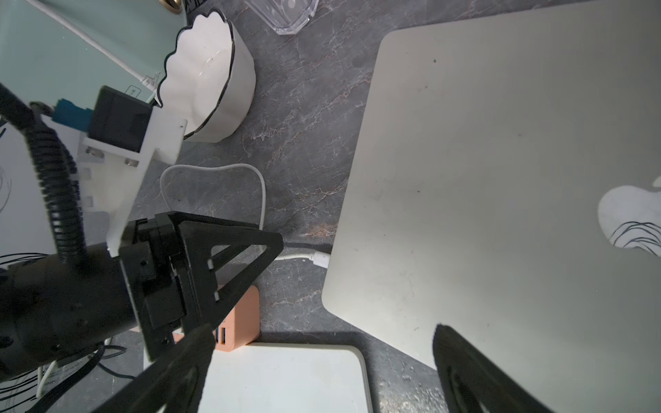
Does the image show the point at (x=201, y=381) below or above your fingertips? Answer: Below
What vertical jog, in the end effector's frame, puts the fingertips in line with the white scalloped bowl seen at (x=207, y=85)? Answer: Up by 8.4 cm
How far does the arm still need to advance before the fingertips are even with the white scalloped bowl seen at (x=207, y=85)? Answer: 27.7 cm
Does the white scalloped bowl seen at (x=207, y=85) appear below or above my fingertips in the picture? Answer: Above
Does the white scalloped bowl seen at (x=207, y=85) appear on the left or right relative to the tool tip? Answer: Left
